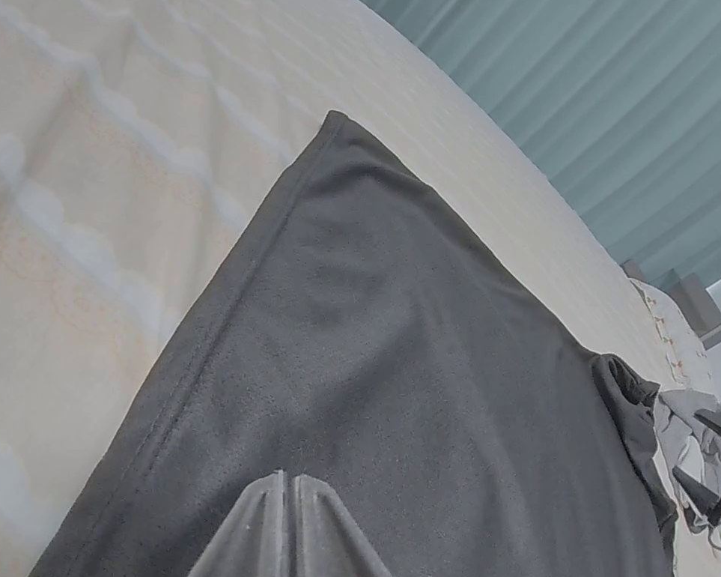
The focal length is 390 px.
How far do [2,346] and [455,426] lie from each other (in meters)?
0.196

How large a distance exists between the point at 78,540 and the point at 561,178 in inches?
69.14

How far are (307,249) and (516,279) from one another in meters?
0.247

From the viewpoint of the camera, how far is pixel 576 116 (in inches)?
53.16

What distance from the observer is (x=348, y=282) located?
0.674 feet

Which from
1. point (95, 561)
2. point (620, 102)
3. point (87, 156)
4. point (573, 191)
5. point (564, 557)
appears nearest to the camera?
point (95, 561)

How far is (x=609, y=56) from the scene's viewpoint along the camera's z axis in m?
1.193

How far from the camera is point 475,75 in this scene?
1.370m

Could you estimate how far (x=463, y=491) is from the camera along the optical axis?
0.171 meters

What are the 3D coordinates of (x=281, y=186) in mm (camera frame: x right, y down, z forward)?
(-44, -58, 213)

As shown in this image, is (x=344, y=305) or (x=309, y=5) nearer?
(x=344, y=305)

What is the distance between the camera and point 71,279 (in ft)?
0.363

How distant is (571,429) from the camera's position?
28.5 centimetres

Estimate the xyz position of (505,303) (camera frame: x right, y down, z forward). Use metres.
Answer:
(0.125, 0.013, 0.331)

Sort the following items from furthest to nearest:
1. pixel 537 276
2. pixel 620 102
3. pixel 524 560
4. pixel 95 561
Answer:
pixel 620 102, pixel 537 276, pixel 524 560, pixel 95 561

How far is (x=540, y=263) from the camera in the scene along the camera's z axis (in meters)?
0.506

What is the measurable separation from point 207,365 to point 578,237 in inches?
41.13

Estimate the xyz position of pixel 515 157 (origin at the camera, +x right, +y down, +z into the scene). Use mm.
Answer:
(412, -335, 974)

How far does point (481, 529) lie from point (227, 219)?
0.621 feet

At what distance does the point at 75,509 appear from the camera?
0.079 meters

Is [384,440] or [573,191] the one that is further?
[573,191]

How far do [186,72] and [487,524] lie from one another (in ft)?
1.019

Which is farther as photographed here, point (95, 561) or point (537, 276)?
point (537, 276)
